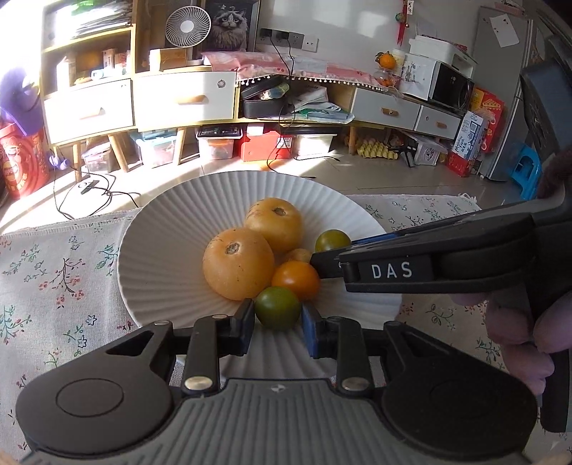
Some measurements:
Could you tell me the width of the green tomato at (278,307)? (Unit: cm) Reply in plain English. The real width of the green tomato at (278,307) is roughly 2.6 cm.
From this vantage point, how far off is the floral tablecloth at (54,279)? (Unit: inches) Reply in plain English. Relative to the camera, the floral tablecloth at (54,279) sits at a depth of 6.6 in.
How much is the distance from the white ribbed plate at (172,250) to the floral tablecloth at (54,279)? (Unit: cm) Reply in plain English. The distance of the white ribbed plate at (172,250) from the floral tablecloth at (54,279) is about 11.8 cm.
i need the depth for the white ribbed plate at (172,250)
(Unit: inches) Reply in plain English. Relative to the camera, the white ribbed plate at (172,250) sits at a depth of 7.5 in.
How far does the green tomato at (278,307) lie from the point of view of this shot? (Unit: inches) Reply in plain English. The range from the camera to the green tomato at (278,307) is 5.6 in.
